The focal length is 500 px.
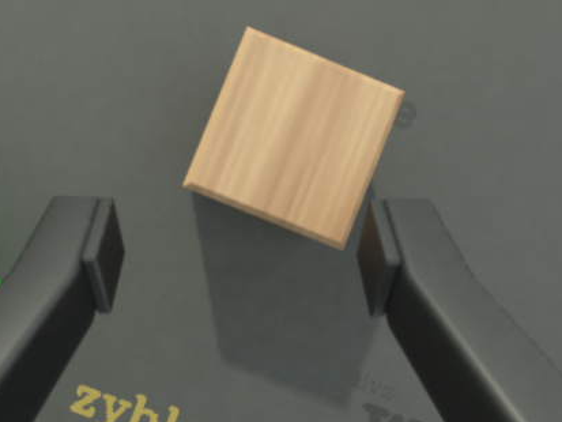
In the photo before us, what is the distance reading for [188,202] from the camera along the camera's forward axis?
0.15 m

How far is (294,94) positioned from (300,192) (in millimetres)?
22

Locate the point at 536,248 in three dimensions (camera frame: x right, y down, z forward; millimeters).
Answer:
(77, 11, 162)

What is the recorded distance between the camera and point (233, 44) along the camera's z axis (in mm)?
147

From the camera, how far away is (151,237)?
0.15 m

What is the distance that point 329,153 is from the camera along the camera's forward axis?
0.11 metres

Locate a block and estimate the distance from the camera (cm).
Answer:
(294, 139), 11.2 cm

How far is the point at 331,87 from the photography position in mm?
112

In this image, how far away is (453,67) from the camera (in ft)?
0.51

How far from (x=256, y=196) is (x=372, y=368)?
7.4cm

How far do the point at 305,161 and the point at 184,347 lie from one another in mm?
71

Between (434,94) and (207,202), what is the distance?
76mm

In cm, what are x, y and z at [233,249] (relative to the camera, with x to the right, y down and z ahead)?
(-1.4, 1.1, 14.9)

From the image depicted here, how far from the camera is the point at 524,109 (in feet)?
0.52

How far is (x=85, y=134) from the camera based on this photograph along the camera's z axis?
0.14 meters
